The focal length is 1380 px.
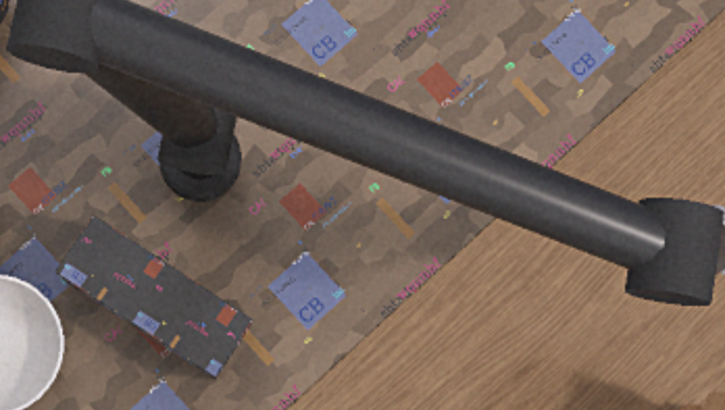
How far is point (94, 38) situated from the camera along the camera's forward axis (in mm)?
912

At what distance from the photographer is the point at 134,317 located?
49.77 inches

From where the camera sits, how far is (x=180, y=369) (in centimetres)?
135.3

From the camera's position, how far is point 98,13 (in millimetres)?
911

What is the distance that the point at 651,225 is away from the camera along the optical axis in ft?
3.245

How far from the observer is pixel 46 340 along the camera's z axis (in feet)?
4.355

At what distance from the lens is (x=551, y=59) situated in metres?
1.444
